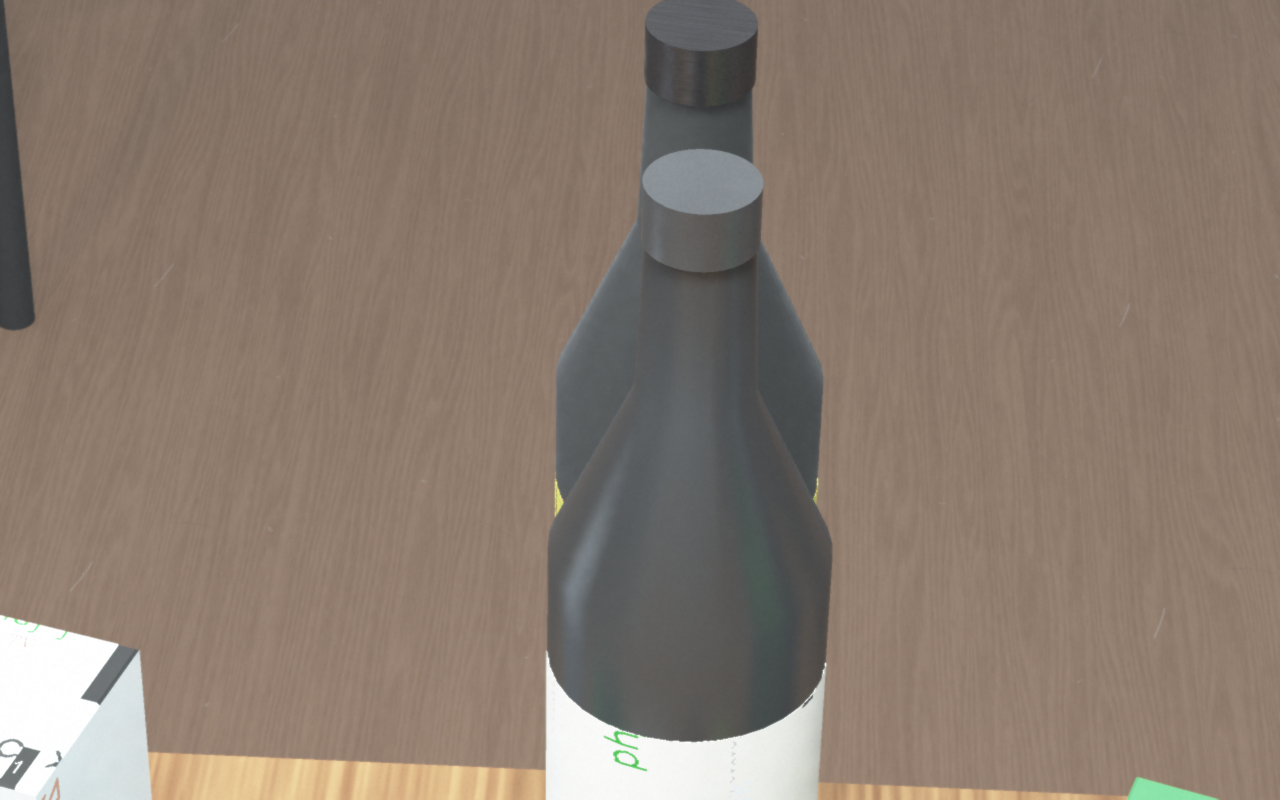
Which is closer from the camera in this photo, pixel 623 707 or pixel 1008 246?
pixel 623 707

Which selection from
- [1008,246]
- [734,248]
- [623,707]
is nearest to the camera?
[734,248]

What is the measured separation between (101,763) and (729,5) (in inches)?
10.79

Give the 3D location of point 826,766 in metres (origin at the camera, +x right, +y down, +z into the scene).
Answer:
(0.116, 0.227, 2.217)

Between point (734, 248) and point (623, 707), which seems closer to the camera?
point (734, 248)

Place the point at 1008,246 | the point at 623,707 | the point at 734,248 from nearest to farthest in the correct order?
the point at 734,248 < the point at 623,707 < the point at 1008,246

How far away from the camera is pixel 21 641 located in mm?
1009

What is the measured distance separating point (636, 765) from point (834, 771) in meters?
1.28

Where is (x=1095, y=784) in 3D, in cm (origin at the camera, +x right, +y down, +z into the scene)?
(28.2, 23.8, 220.9)

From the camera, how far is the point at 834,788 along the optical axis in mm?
1150

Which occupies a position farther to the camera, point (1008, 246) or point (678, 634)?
point (1008, 246)

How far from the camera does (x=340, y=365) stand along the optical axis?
8.374 ft

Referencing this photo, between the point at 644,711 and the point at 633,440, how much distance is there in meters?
0.07

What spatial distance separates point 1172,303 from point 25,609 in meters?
0.88

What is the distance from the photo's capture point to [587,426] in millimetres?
995

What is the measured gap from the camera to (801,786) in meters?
0.97

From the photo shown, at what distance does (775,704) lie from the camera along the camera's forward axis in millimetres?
945

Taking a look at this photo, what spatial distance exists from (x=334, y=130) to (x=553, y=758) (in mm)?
1867

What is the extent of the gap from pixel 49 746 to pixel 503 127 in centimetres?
187.0

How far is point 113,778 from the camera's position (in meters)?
1.01

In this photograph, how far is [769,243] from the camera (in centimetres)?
269.0

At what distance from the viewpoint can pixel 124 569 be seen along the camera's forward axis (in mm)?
2361

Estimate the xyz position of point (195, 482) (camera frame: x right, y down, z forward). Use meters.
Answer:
(-0.303, 0.056, 2.439)
